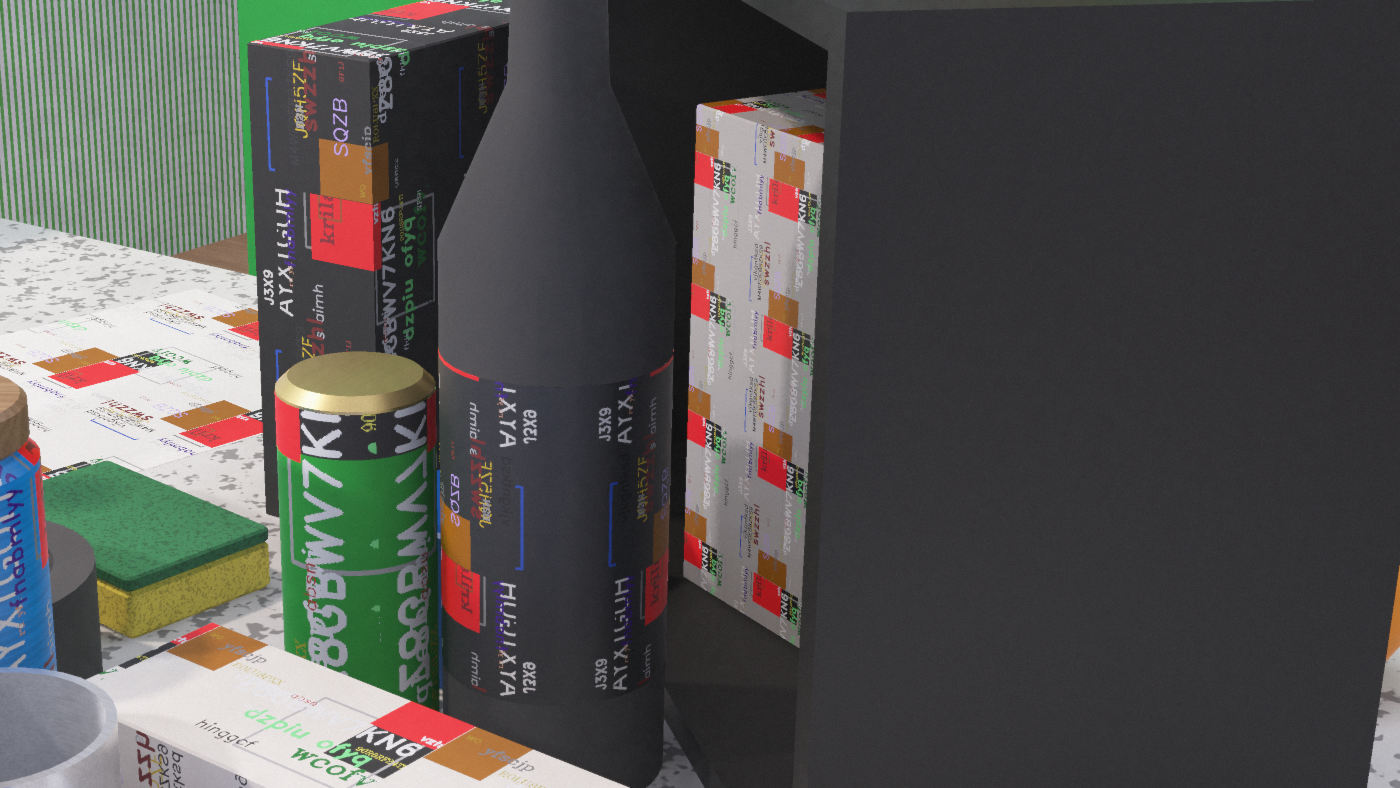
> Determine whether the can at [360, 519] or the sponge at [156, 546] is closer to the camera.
The can is nearer.
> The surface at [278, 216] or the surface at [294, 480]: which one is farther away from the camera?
The surface at [278, 216], by depth.
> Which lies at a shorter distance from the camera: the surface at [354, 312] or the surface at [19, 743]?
Going with the surface at [19, 743].
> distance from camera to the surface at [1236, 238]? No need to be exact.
Roughly 632 millimetres from the viewpoint.
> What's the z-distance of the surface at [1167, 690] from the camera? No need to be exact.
It's roughly 678 millimetres from the lens.
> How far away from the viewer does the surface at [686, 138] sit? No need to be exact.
Close to 988 millimetres.
